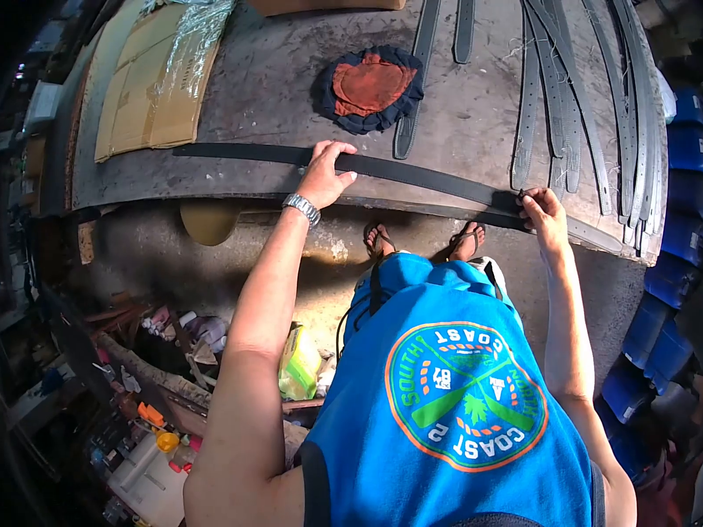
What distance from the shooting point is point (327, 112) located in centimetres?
44.1

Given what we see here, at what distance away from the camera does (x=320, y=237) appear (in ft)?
4.472

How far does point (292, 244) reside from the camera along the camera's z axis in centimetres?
37.4

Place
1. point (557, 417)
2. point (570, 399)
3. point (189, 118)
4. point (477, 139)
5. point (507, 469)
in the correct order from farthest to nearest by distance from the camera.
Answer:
point (189, 118) > point (477, 139) > point (570, 399) > point (557, 417) > point (507, 469)

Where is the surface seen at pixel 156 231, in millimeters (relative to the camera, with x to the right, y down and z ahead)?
(-1510, -260, 1668)

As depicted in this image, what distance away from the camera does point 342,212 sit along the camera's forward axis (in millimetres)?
1278

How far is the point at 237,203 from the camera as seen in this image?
31.66 inches

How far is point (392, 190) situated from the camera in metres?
0.464

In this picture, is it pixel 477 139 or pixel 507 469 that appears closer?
pixel 507 469

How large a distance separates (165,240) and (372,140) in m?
1.877

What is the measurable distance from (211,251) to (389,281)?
1409 millimetres

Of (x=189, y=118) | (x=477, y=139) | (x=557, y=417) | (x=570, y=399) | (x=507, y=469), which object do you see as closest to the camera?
(x=507, y=469)

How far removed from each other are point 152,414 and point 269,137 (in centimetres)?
151.4

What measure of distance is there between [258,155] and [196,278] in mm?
1524

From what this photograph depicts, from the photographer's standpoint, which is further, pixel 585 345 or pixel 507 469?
pixel 585 345

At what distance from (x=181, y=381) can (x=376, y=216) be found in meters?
1.169

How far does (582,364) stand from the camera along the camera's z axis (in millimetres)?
261

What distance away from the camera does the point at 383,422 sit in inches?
7.50

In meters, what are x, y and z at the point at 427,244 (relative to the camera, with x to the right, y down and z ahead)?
(0.359, -0.092, 1.241)

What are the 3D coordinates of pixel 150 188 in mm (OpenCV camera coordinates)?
(-625, -237, 640)

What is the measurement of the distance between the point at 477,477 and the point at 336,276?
1.325 m

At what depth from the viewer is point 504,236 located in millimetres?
1142
